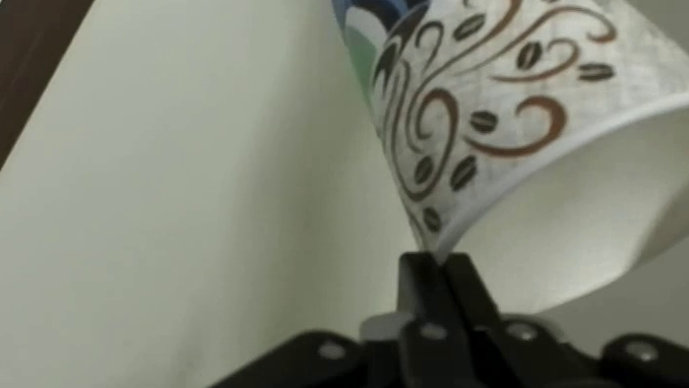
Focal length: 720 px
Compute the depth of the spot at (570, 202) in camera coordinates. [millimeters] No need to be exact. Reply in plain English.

215 mm from the camera.

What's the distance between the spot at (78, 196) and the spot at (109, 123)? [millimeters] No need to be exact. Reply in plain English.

roughly 30 mm

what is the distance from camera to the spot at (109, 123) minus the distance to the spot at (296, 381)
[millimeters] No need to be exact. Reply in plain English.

It's 161 mm farther away.

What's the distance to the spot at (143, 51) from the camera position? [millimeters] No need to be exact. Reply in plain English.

That's 280 mm.

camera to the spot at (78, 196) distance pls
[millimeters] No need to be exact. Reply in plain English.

Looks like 262 mm.

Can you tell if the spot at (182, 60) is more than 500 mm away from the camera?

No

